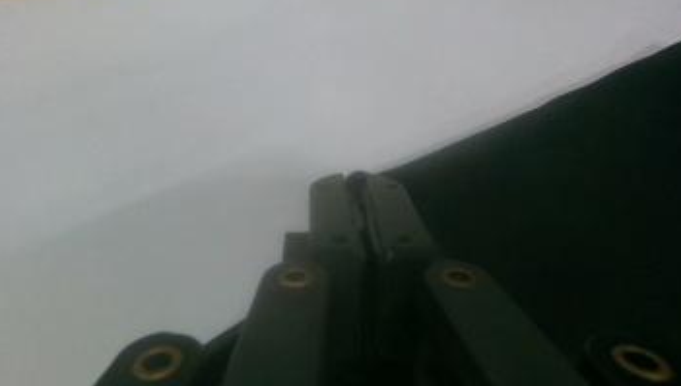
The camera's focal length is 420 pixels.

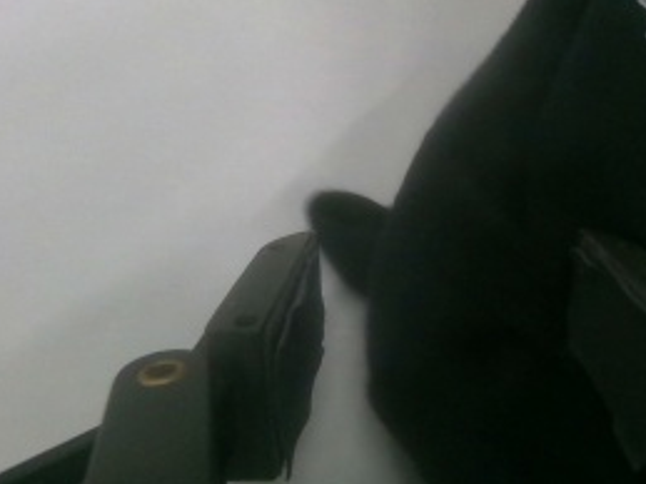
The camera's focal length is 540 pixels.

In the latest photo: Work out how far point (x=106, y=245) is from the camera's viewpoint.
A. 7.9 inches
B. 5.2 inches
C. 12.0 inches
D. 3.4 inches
B
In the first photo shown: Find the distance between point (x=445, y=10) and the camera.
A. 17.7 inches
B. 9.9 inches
B
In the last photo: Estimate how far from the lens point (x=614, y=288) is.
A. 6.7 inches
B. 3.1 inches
B
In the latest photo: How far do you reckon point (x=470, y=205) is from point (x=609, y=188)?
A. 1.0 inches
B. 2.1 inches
A
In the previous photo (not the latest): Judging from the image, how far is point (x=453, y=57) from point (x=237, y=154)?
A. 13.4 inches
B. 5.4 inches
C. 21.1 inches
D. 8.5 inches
B
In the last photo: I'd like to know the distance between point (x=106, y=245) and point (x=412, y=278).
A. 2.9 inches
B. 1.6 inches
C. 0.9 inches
A
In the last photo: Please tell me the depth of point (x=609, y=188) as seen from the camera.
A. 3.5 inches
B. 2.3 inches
A
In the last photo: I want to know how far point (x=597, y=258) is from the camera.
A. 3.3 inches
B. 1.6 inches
A
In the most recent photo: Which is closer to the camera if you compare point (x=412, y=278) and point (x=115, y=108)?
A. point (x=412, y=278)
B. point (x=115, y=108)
A
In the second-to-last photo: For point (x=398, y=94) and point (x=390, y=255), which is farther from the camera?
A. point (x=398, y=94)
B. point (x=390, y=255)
A
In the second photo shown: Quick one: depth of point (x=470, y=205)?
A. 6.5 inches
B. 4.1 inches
B
